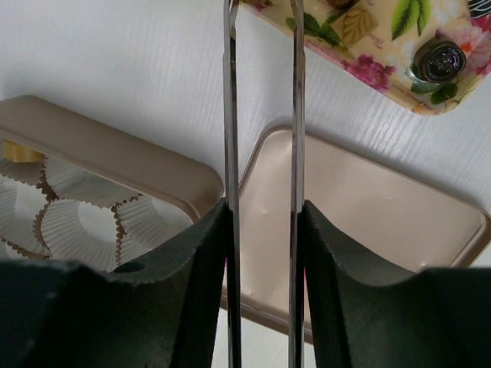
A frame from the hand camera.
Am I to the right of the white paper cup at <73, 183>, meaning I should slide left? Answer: Yes
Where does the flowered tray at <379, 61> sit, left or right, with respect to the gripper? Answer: Right
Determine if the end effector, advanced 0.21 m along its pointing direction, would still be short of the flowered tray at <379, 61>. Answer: No
